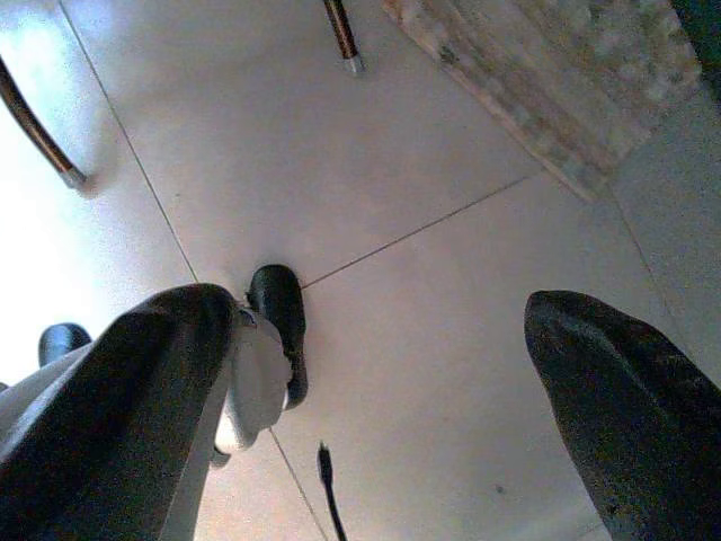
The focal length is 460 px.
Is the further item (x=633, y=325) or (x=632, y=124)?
(x=632, y=124)

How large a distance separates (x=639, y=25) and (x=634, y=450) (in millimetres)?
779

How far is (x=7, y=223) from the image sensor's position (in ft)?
1.928

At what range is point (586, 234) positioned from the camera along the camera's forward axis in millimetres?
652

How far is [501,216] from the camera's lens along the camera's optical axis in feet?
2.100

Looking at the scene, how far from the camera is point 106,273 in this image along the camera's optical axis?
1.955 feet

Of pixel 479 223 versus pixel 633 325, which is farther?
pixel 479 223

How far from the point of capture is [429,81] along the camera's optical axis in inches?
24.66

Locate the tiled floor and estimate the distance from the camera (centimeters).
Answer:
(373, 169), 62.4 centimeters

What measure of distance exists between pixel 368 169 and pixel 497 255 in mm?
215

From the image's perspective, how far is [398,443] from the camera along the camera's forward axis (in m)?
0.637

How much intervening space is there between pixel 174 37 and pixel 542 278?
0.595 m

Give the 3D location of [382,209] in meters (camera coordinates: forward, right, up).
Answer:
(0.627, 0.029, 0.077)

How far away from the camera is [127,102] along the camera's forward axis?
1.946 feet

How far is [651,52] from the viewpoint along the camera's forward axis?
0.655m

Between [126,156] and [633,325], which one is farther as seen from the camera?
[126,156]

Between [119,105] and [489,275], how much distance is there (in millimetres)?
544

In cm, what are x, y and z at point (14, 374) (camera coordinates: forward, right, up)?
(58.6, -44.7, -14.1)
